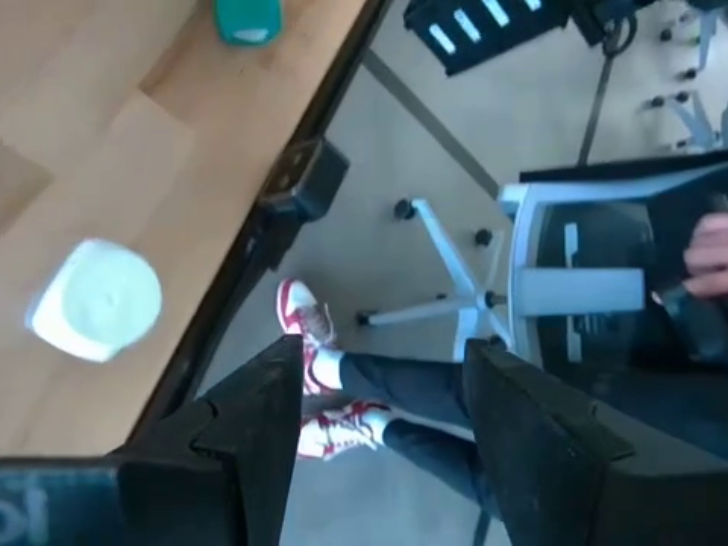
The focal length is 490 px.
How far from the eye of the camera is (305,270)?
4.293 feet

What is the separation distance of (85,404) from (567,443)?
0.26 metres

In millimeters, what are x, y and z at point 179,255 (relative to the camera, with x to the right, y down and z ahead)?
(-111, -11, 292)

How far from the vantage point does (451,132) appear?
1718 millimetres

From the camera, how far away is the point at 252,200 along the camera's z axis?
32.4cm

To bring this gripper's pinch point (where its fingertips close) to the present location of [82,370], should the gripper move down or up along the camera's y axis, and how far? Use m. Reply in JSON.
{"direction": "down", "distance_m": 0.032}

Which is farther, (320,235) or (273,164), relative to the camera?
(320,235)

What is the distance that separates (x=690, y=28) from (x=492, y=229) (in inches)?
91.75

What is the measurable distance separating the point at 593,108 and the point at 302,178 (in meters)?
2.49

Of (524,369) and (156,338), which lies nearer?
(524,369)

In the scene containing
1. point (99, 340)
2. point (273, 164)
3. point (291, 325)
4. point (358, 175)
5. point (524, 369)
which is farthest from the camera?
point (358, 175)

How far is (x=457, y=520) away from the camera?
5.332 ft

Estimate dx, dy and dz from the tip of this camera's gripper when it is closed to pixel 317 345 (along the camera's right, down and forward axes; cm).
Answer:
(-12.6, 16.5, 114.8)

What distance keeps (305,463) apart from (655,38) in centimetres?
309.9

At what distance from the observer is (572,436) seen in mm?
66

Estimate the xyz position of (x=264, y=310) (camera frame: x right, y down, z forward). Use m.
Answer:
(-0.249, 0.093, 1.221)

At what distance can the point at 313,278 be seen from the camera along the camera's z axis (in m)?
1.32

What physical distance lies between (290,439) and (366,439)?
1231 millimetres

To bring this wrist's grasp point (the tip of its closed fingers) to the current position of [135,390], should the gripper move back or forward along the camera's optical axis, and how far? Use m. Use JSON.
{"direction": "forward", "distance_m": 0.162}

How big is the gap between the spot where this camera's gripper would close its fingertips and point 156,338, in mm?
213

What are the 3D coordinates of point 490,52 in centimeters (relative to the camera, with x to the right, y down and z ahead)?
(16.8, -29.5, 66.1)

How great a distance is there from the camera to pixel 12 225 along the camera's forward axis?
239 millimetres

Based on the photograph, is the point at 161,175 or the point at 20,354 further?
the point at 161,175

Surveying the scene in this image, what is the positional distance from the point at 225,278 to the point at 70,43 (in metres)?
0.15

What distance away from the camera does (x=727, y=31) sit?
2.90 metres

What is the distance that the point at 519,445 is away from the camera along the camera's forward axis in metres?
0.08

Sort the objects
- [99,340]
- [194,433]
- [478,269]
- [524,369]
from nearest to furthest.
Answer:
[194,433], [524,369], [99,340], [478,269]
